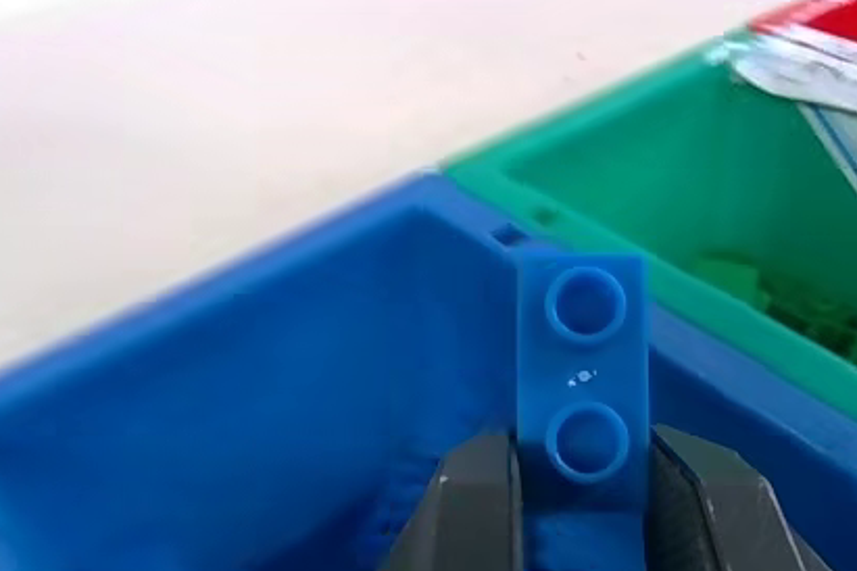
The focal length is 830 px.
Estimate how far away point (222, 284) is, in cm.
16.1
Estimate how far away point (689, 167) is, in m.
0.240
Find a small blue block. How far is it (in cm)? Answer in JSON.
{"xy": [580, 403], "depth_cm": 9.0}
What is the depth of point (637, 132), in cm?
22.2
